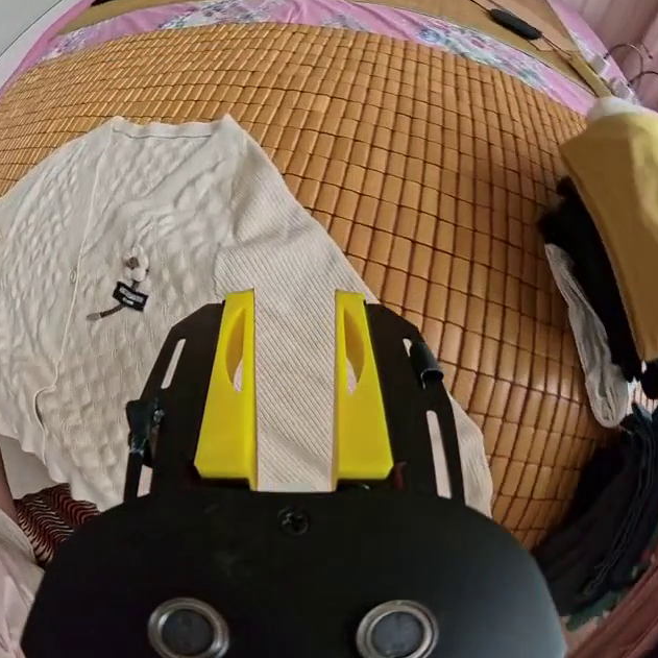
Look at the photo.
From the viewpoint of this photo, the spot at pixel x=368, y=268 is 34.2 cm away.
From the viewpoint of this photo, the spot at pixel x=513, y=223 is 35.8 cm away.
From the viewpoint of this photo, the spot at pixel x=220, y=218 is 34.3 cm away.
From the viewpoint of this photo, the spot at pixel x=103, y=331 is 31.9 cm away.
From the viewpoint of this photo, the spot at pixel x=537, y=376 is 32.7 cm away.
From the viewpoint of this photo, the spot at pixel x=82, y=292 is 32.4 cm away.
